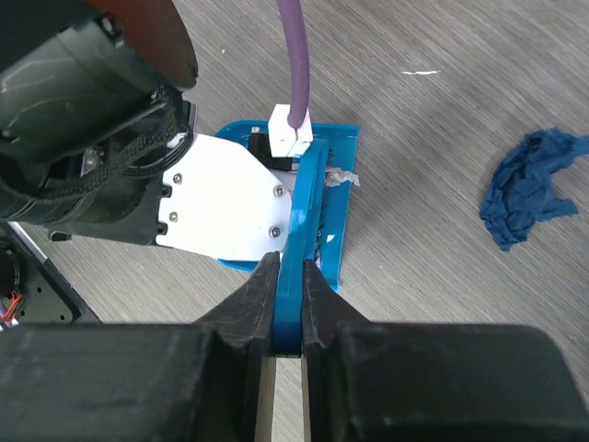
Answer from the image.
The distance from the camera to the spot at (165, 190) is 0.187 m.
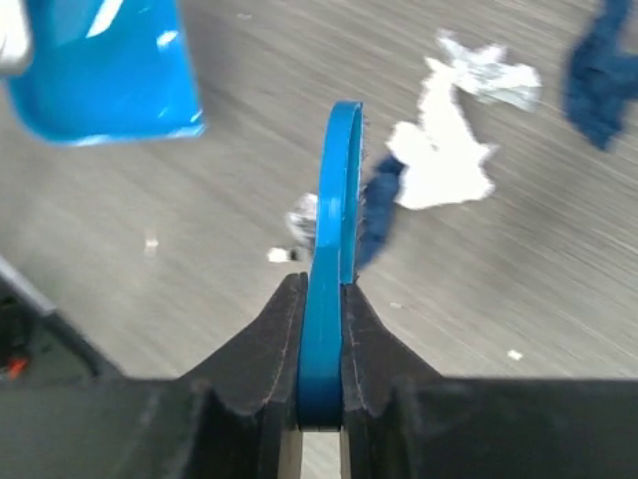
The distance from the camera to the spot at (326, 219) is 0.148 m.
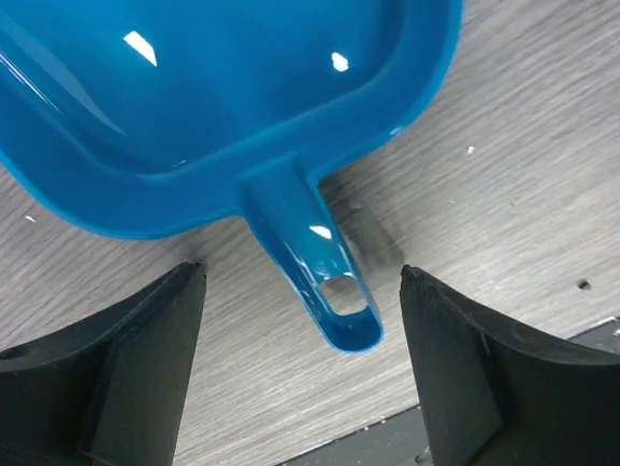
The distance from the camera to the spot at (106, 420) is 0.078 m.
